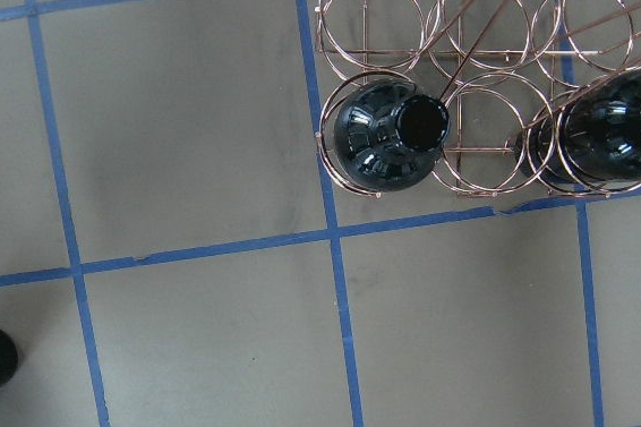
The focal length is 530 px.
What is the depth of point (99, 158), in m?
0.489
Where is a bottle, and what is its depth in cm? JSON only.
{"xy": [392, 128], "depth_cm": 27.1}
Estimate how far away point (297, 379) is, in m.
0.516
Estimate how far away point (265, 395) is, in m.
0.517
